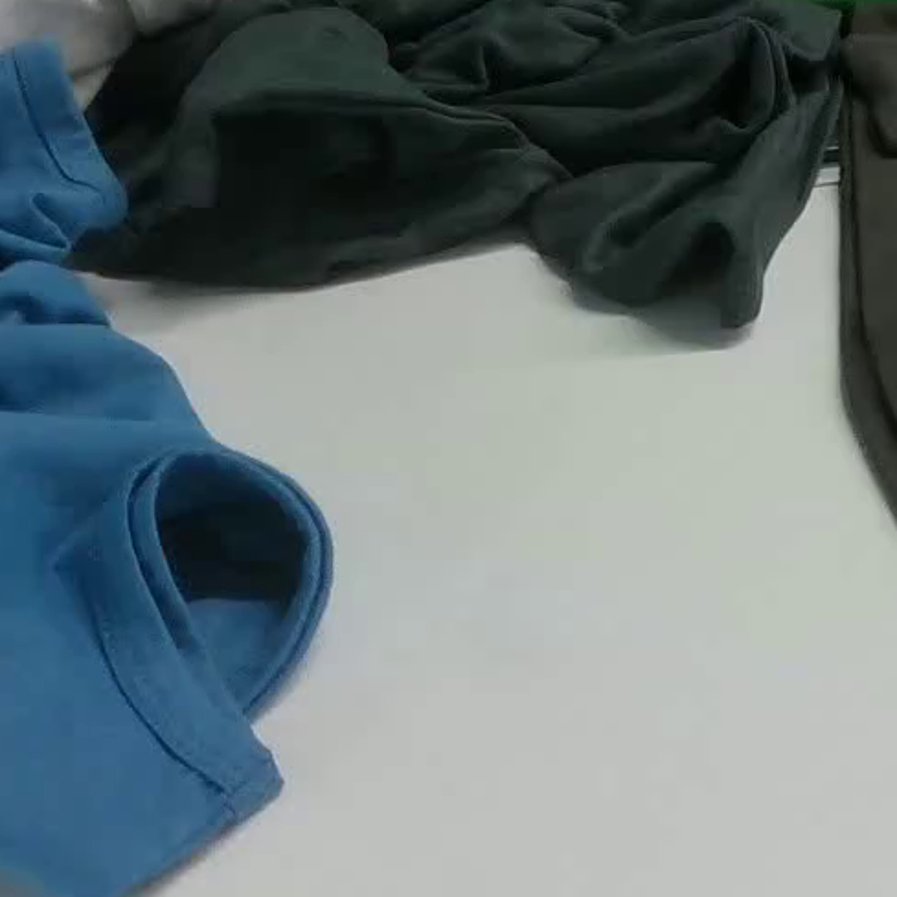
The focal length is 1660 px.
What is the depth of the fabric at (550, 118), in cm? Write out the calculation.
Actual size ≈ 23.2 cm
Endpoints: (108, 83), (824, 141)
Size in pixels = sqrt((824 - 108)^2 + (141 - 83)^2) = 718 px
Depth = focal length * actual size / size in pixels = 1660 * 23.2 / 718 = 53.6 cm
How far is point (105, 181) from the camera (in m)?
0.493
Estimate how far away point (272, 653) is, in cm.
36.0
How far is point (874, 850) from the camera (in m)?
0.310
